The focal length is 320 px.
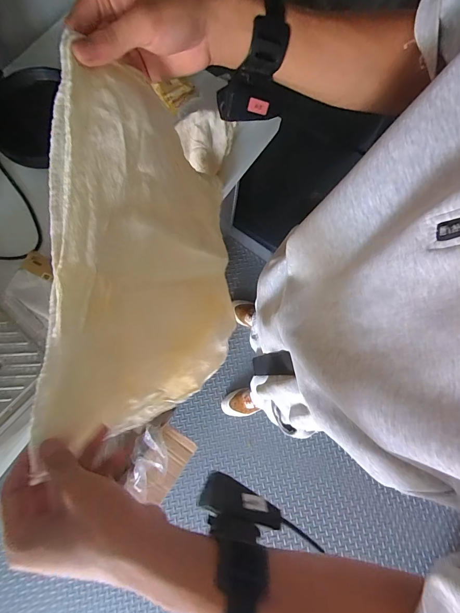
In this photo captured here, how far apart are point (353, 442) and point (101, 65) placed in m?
0.416

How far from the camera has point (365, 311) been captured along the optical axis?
0.277 meters

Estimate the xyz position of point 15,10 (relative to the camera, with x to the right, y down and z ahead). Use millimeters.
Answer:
(-524, -723, 789)

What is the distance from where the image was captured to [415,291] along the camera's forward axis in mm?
231

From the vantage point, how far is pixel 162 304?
41.7cm

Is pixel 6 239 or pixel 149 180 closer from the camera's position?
pixel 149 180

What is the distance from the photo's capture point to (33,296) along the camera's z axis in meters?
0.594

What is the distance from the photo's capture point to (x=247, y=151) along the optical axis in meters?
0.734

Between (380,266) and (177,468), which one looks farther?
(177,468)

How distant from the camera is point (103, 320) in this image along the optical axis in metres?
0.316

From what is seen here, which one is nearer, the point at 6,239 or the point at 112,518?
the point at 112,518

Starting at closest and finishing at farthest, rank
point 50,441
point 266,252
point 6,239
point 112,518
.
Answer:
point 112,518 → point 50,441 → point 6,239 → point 266,252

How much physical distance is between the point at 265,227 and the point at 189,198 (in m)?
1.098

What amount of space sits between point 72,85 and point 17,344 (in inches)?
18.09

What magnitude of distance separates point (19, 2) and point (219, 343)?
993 millimetres

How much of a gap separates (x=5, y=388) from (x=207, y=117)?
627 millimetres

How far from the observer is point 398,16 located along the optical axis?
12.09 inches

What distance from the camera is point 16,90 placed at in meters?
0.689

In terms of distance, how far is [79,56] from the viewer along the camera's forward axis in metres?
0.244

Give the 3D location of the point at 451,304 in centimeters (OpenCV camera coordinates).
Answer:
(13.9, -0.1, 20.3)

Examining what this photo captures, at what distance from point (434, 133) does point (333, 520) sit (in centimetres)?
56.1

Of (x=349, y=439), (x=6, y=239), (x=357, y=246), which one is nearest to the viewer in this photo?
(x=357, y=246)

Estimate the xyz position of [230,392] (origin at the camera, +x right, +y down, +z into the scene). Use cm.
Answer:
(0.1, 34.8, 131.3)
